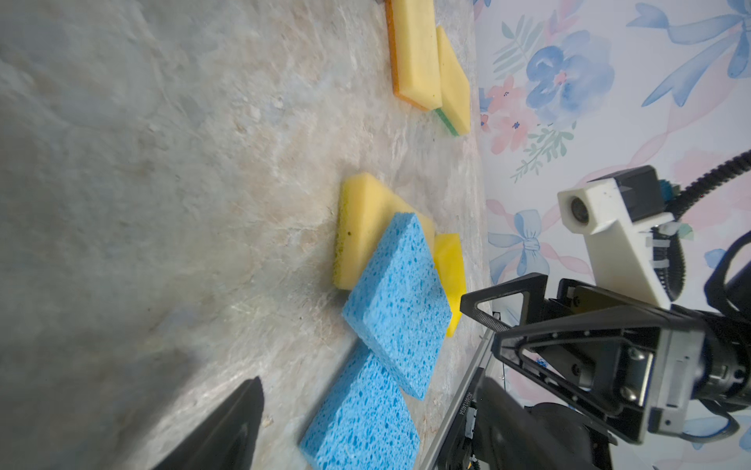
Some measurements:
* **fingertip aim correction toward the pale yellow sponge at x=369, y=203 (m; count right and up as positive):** 0.002, 0.033
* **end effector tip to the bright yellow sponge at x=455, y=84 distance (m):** 0.341
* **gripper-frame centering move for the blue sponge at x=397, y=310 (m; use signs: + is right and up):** 0.019, -0.021
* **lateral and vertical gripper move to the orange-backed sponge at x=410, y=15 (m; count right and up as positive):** 0.040, 0.150
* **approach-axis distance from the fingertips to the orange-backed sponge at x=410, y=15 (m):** 0.225
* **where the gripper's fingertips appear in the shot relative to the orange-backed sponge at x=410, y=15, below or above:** below
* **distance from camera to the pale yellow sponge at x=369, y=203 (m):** 0.166
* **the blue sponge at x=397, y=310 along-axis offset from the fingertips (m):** 0.066
